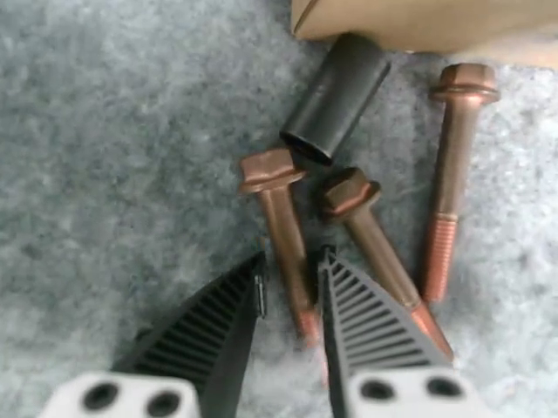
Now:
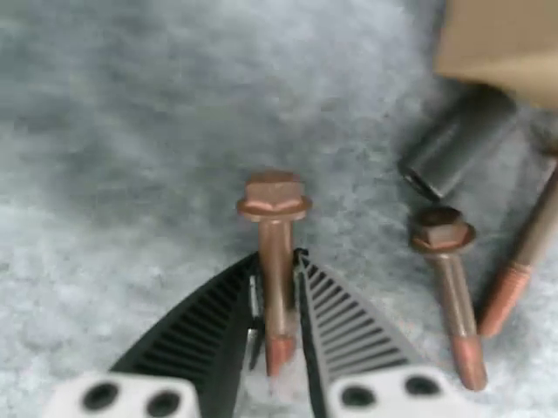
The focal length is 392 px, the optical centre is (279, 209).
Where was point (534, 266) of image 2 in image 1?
[459, 213]
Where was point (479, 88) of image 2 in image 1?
[340, 38]
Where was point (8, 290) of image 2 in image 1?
out of view
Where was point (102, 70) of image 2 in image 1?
out of view
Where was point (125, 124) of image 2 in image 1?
out of view
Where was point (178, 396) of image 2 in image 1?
on the gripper
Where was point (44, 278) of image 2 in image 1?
out of view
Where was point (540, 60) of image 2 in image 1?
out of view
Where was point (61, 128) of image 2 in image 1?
out of view
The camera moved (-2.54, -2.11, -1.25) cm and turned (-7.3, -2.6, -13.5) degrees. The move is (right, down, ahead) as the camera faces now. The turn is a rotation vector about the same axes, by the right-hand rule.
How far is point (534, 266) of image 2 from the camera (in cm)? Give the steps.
Match in image 1: (459, 213)
Lens distortion: small
With the camera's turn undone = (459, 213) rotated by (7.3, 2.6, 13.5) degrees = (481, 208)
Parallax in y = 208 − 266 = -58 px
Pixels from centre = 208 − 209 = -1 px
Depth = (focal length × move down − pixels from centre × move ahead) / parallax = (392 × (-2.11) − (-1) × (-1.25)) / (-58) = (-827.12 − 1.25) / (-58) = -828.37 / (-58) = 14.3 cm
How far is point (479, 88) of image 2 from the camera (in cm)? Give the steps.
Match in image 1: (340, 38)
Lens distortion: small
With the camera's turn undone = (340, 38) rotated by (7.3, 2.6, 13.5) degrees = (410, -4)
Parallax in y = -4 − 88 = -92 px
Pixels from centre = -4 − 209 = -213 px
Depth = (focal length × move down − pixels from centre × move ahead) / parallax = (392 × (-2.11) − (-213) × (-1.25)) / (-92) = (-827.12 − 266.25) / (-92) = -1093.37 / (-92) = 11.9 cm
